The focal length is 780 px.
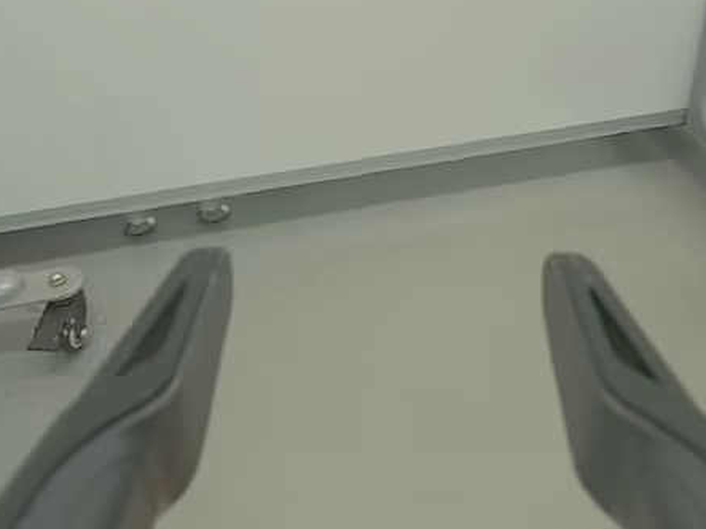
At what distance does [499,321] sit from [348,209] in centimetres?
24.9

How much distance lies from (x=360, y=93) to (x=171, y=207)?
0.942ft

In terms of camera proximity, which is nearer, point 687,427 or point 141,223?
point 687,427

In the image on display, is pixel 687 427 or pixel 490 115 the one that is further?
pixel 490 115

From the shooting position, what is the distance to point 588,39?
0.830 m

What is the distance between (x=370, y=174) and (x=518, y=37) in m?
0.220

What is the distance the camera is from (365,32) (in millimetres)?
780

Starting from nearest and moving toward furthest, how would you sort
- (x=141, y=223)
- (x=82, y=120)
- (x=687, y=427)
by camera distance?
(x=687, y=427), (x=82, y=120), (x=141, y=223)

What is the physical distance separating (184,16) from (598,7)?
427mm

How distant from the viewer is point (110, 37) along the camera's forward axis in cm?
73.6

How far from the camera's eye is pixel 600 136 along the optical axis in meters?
0.977

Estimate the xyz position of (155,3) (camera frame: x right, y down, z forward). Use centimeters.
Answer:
(-18.3, -24.5, 72.4)

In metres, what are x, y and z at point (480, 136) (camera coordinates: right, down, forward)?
(0.148, -0.147, 0.881)

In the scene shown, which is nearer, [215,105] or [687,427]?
[687,427]

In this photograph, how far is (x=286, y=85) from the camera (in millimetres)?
798

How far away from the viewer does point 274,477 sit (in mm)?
655

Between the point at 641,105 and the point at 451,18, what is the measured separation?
26.8 centimetres

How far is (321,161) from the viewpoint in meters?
0.862

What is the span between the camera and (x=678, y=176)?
3.041 ft

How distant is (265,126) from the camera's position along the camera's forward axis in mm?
825

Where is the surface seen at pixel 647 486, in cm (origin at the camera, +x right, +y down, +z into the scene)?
(3.0, 2.3, 7.9)

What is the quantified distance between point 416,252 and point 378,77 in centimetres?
19.4

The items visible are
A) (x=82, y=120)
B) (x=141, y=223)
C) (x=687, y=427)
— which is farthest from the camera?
(x=141, y=223)
